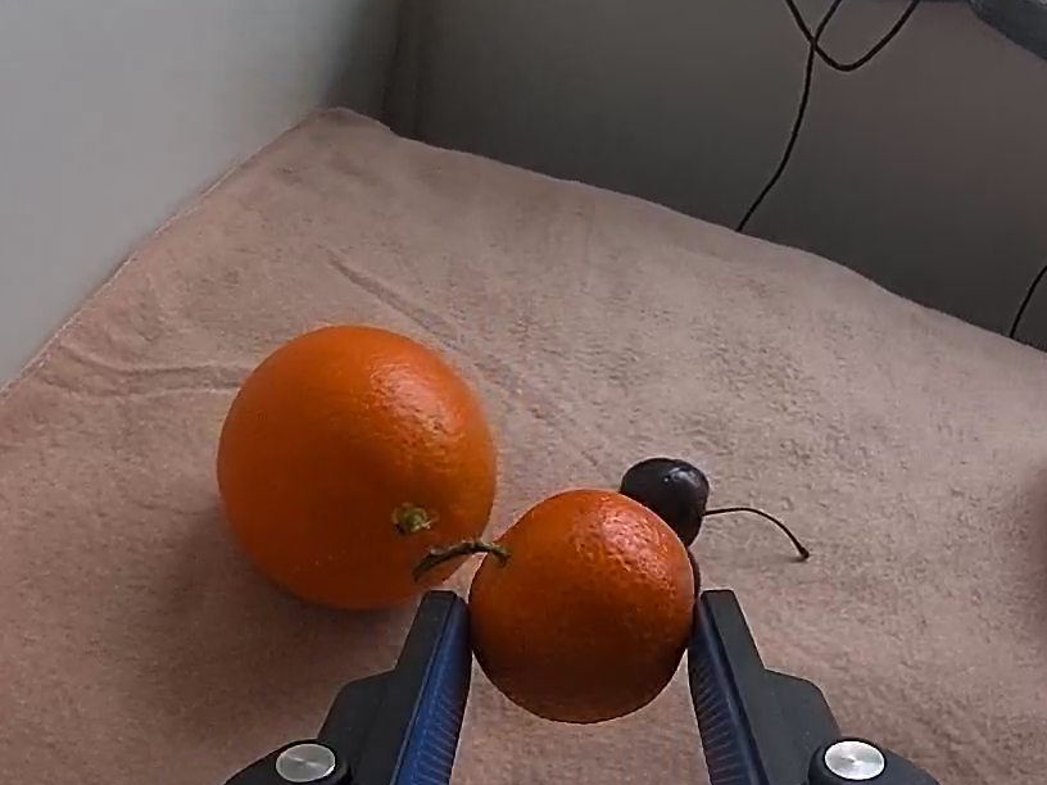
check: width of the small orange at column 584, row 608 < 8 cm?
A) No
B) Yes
B
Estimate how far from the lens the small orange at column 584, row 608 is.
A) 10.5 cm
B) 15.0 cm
A
